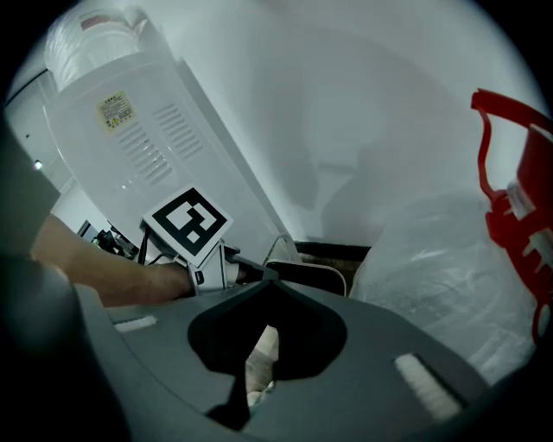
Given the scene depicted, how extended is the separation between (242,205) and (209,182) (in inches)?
3.94

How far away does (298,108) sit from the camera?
180 millimetres

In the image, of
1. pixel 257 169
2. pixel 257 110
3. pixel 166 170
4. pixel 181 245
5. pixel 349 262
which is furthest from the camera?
pixel 349 262

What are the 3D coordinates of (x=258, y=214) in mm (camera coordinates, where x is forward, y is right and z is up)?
(370, -52, 16)

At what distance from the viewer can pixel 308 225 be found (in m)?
0.416

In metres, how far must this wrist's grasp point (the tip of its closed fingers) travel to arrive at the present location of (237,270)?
0.051

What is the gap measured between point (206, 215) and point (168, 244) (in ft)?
0.147

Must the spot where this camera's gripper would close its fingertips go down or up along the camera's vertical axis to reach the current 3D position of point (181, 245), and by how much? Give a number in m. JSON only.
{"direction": "up", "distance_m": 0.032}

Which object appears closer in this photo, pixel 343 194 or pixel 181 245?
pixel 181 245

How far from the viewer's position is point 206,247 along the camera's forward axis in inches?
4.17

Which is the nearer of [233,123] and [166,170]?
[166,170]

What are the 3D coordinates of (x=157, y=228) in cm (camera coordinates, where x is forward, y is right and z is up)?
(8.3, -9.5, -0.6)

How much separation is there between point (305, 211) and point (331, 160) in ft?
0.555

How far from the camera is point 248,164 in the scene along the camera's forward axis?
1.063ft

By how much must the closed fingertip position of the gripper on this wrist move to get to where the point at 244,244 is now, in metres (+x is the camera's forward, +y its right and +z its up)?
(0.231, -0.080, -0.012)

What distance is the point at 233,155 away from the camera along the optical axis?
290mm

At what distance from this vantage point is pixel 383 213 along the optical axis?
10.04 inches

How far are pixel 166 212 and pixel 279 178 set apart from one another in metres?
0.269

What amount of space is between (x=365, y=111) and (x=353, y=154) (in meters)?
0.075

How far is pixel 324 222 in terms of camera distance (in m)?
0.369

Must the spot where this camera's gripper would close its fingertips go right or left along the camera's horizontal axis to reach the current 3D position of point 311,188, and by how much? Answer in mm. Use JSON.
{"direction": "right", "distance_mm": 90}

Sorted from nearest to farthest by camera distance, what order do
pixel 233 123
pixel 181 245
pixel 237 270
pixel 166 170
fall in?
pixel 181 245
pixel 237 270
pixel 166 170
pixel 233 123

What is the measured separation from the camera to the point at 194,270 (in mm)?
95

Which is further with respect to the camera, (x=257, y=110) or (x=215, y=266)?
(x=257, y=110)

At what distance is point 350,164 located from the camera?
0.217 meters

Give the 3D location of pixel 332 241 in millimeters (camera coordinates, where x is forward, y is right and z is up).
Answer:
(421, 188, -72)

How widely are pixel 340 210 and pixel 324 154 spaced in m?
0.149
